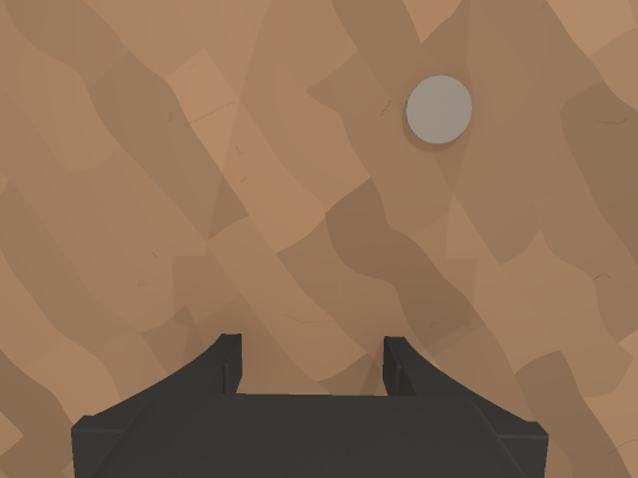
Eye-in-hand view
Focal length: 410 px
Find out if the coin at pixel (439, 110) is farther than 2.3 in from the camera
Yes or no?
yes
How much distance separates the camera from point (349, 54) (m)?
Somewhere near 0.134 m.
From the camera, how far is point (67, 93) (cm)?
Close to 13.5 cm.
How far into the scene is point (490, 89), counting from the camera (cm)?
Looks like 13.7 cm.
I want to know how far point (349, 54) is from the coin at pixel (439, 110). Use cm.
approx 3.5 cm
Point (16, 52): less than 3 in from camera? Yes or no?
no
